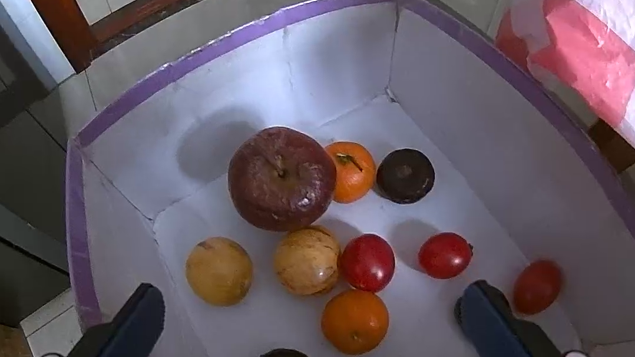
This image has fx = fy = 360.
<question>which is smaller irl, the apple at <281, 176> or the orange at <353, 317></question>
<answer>The orange</answer>
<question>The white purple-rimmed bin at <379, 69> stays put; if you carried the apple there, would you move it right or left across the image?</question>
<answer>Right</answer>
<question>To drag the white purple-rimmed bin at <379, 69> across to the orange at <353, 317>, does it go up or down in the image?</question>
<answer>Down</answer>
